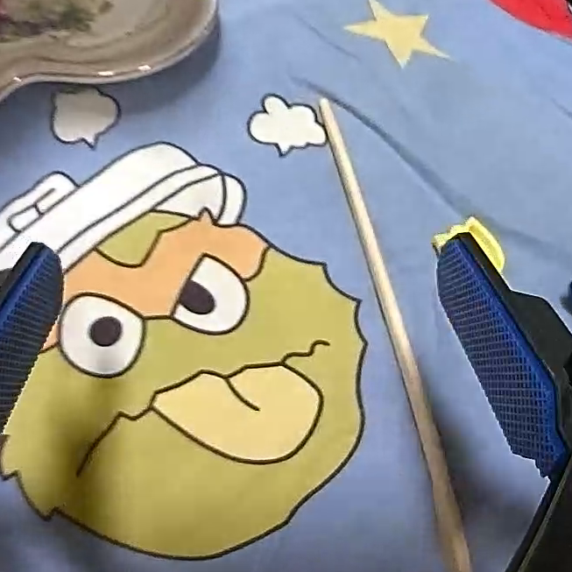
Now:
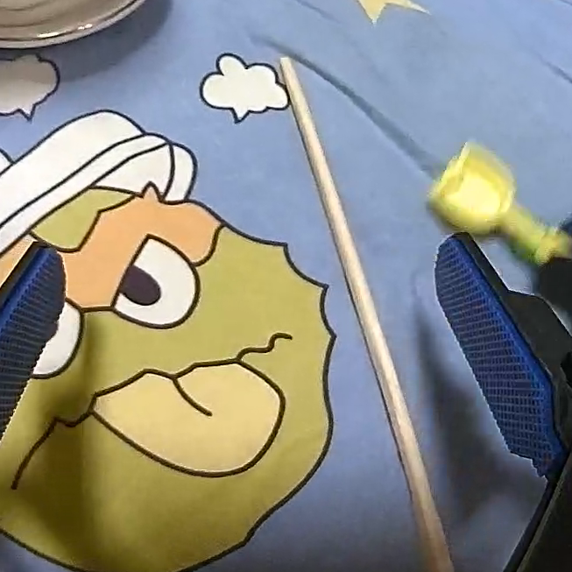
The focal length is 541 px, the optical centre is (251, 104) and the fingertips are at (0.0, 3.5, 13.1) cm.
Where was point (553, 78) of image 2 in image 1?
[563, 118]
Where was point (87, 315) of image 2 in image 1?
[148, 322]
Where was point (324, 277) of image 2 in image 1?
[358, 292]
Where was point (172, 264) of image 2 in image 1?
[225, 279]
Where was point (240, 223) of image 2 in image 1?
[285, 245]
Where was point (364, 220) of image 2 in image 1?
[393, 244]
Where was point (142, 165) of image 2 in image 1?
[197, 192]
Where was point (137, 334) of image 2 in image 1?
[194, 339]
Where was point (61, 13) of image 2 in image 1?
[124, 54]
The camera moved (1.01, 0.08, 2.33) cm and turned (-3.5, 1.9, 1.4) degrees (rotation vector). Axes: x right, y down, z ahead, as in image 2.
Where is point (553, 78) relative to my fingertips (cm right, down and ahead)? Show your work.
Same point in image 1: (563, 118)
Lens distortion: too large to triangulate
Estimated depth ~ 21.1 cm
Right of the camera ~ 13.2 cm
Down from the camera ~ -1.1 cm
Offset = (right, down, depth) - fingertips = (13.2, -1.1, 21.1) - (0.0, 3.5, 13.1) = (13.2, -4.6, 8.0) cm
Would the fingertips close on that exact spot? no
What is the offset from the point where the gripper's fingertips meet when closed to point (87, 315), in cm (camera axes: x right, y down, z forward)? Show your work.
Same point in image 1: (148, 322)
Lens distortion: too large to triangulate
Estimated depth ~ 13.8 cm
Right of the camera ~ -4.6 cm
Down from the camera ~ 5.9 cm
Offset = (right, down, depth) - fingertips = (-4.6, 5.9, 13.8) - (0.0, 3.5, 13.1) = (-4.6, 2.4, 0.7) cm
Would the fingertips close on that exact spot? no
